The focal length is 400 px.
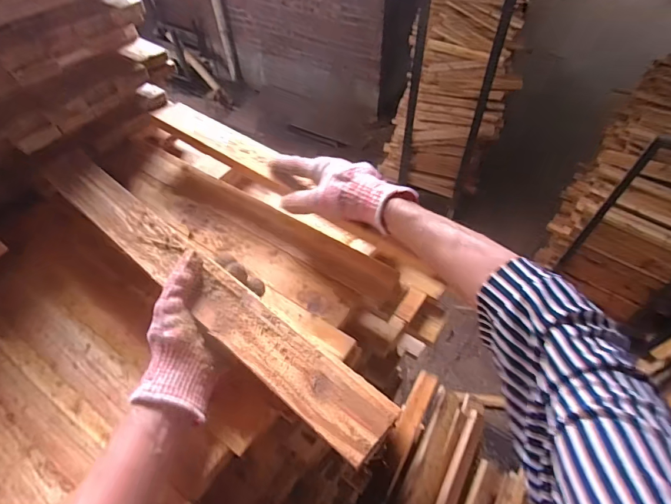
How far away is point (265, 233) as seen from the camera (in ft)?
1.728

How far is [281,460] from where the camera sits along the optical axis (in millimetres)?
472

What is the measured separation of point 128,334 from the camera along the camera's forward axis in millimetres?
449

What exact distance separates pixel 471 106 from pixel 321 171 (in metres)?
2.534

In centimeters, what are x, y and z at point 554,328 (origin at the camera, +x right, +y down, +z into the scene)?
(15.2, 5.3, 27.9)

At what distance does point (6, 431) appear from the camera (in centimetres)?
39.3

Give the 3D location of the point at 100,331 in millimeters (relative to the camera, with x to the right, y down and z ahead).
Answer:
(-264, 89, 454)

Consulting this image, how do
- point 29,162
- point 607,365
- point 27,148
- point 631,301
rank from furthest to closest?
1. point 631,301
2. point 29,162
3. point 27,148
4. point 607,365

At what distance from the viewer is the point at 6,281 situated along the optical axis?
49.4cm

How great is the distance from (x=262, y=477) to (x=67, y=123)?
0.533 meters

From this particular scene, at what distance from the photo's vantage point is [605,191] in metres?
1.950

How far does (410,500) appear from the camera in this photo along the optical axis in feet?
3.319

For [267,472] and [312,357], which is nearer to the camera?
[312,357]

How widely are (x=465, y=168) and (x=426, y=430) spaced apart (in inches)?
74.12

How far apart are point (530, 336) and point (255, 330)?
23.2cm

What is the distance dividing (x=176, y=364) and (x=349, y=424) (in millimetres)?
163

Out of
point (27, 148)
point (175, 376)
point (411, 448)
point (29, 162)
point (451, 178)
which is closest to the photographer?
point (175, 376)

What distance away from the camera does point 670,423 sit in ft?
0.726

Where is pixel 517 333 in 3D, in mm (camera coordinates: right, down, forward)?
(134, 60, 297)

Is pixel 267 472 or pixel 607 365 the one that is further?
pixel 267 472

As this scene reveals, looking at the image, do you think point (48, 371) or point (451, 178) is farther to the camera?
point (451, 178)

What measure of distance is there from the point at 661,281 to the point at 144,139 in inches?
86.58

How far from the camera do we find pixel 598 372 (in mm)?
251
